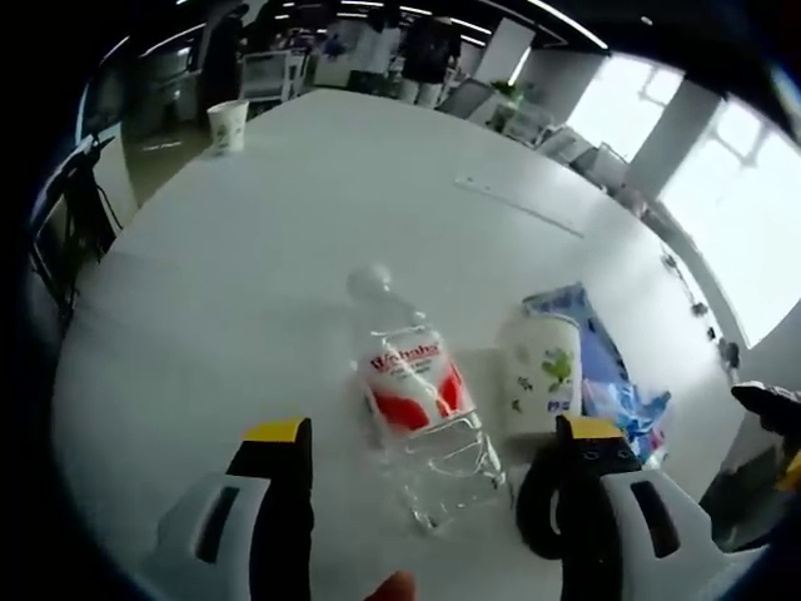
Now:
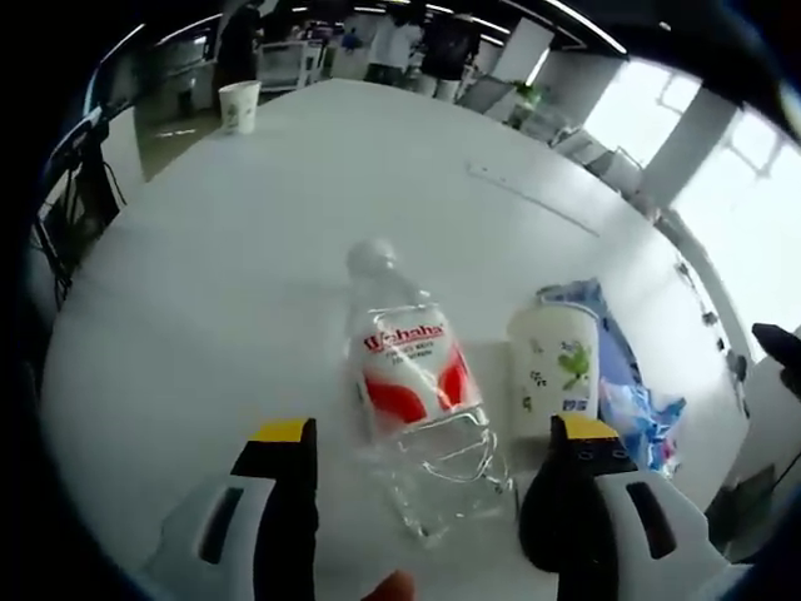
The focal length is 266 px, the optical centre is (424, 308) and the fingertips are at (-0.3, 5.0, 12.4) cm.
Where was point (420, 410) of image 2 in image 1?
[424, 418]
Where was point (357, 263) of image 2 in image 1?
[356, 287]
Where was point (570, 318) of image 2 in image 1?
[552, 328]
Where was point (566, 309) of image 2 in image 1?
[549, 320]
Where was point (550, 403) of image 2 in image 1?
[536, 405]
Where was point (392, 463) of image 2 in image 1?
[401, 464]
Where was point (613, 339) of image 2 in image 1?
[599, 340]
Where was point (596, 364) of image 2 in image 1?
[578, 368]
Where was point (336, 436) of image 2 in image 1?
[347, 441]
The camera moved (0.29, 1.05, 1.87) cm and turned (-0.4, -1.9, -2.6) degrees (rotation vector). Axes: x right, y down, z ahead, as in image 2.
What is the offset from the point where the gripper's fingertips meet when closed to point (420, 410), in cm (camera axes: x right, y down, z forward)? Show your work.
Match in image 1: (424, 418)
Lens distortion: small
Without the rotation = (424, 418) rotated by (0.4, 1.9, 2.6) degrees = (428, 416)
Shift in x = 428 - 420 = 8 px, too small to triangulate
Estimated depth ≈ 10.0 cm
Right of the camera ≈ -0.2 cm
Down from the camera ≈ 4.1 cm
Offset = (right, down, depth) - fingertips = (-0.2, 4.1, 10.0) - (-0.3, 5.0, 12.4) = (0.1, -0.9, -2.4) cm
Between the fingers? yes
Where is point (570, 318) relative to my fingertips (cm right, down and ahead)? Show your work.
Match in image 1: (552, 328)
Lens distortion: noticeable, but triangulation still works here
Without the rotation = (552, 328) rotated by (0.4, 1.9, 2.6) degrees = (562, 333)
Shift in y = 333 - 318 = 15 px
Pixels from centre = 333 - 308 = 25 px
Depth = (focal length * move down - pixels from centre * move ahead) / shift = (266 * 1.05 - 25 * 1.87) / 15 = (279.3 - 46.75) / 15 = 232.55 / 15 = 15.5 cm
Right of the camera ≈ 9.5 cm
Down from the camera ≈ 0.7 cm
Offset = (right, down, depth) - fingertips = (9.5, 0.7, 15.5) - (-0.3, 5.0, 12.4) = (9.8, -4.3, 3.1) cm
Between the fingers? no
